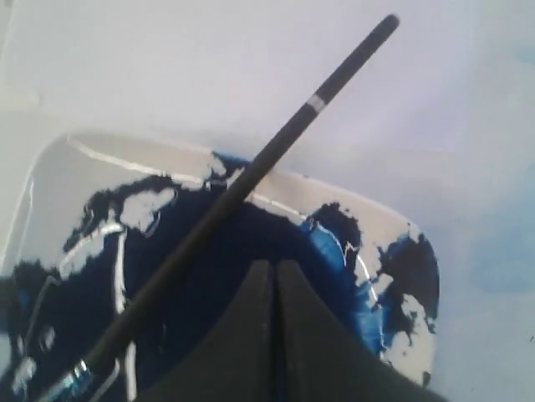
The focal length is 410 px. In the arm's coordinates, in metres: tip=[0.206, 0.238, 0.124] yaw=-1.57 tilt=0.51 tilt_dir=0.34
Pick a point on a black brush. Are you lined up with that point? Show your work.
Black brush: pixel (243, 179)
Where the gripper would land: (302, 266)
Gap right in the picture ~ -0.032 m
Gap up in the picture ~ 0.048 m
Picture right, in the arm's axes = (cos(yaw), sin(yaw)) = (cos(-1.57), sin(-1.57)) = (0.001, -1.000)
Picture up, in the arm's axes = (-sin(yaw), cos(yaw)) = (1.000, 0.001)
Move = gap right * picture right + gap up * picture up = -0.032 * (0.001, -1.000) + 0.048 * (1.000, 0.001) = (0.048, 0.032) m
New position = tip + move = (0.206, 0.238) + (0.048, 0.032) = (0.254, 0.270) m
Length of the move = sqrt(0.048**2 + 0.032**2) = 0.058 m
Lined up (within 0.02 m)? 0.058 >= 0.02, so no
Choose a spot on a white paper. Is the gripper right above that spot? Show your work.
White paper: pixel (210, 68)
Where the gripper would land: (302, 266)
Gap right in the picture ~ -0.060 m
Gap up in the picture ~ 0.121 m
Picture right, in the arm's axes = (cos(yaw), sin(yaw)) = (cos(-1.57), sin(-1.57)) = (0.001, -1.000)
Picture up, in the arm's axes = (-sin(yaw), cos(yaw)) = (1.000, 0.001)
Move = gap right * picture right + gap up * picture up = -0.060 * (0.001, -1.000) + 0.121 * (1.000, 0.001) = (0.121, 0.060) m
New position = tip + move = (0.206, 0.238) + (0.121, 0.060) = (0.327, 0.298) m
Length of the move = sqrt(0.121**2 + 0.060**2) = 0.135 m
Lined up (within 0.02 m)? 0.135 >= 0.02, so no
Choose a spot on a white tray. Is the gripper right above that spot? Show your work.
White tray: pixel (50, 167)
Where the gripper would land: (302, 266)
Gap right in the picture ~ -0.158 m
Gap up in the picture ~ 0.057 m
Picture right, in the arm's axes = (cos(yaw), sin(yaw)) = (cos(-1.57), sin(-1.57)) = (0.001, -1.000)
Picture up, in the arm's axes = (-sin(yaw), cos(yaw)) = (1.000, 0.001)
Move = gap right * picture right + gap up * picture up = -0.158 * (0.001, -1.000) + 0.057 * (1.000, 0.001) = (0.057, 0.158) m
New position = tip + move = (0.206, 0.238) + (0.057, 0.158) = (0.263, 0.396) m
Length of the move = sqrt(0.057**2 + 0.158**2) = 0.168 m
Lined up (within 0.02 m)? 0.168 >= 0.02, so no
